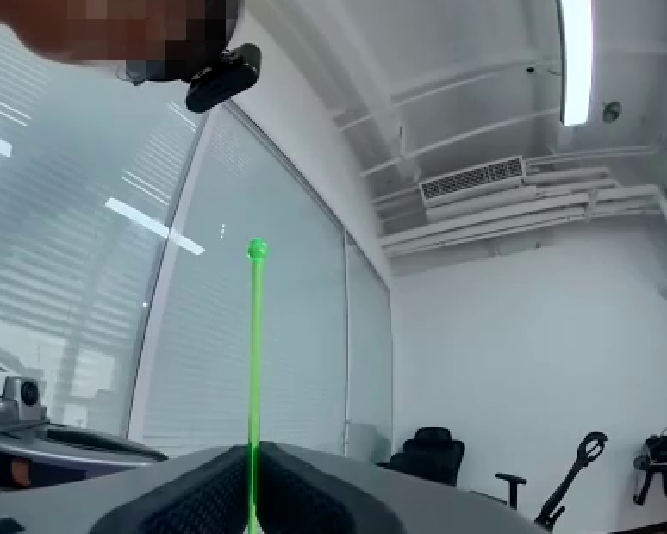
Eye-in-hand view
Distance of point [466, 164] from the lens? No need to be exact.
262 cm.
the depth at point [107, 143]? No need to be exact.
48 cm.
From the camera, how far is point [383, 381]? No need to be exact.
194 cm.
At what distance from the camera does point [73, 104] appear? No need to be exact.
40 cm.
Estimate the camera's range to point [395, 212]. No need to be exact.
286 cm.
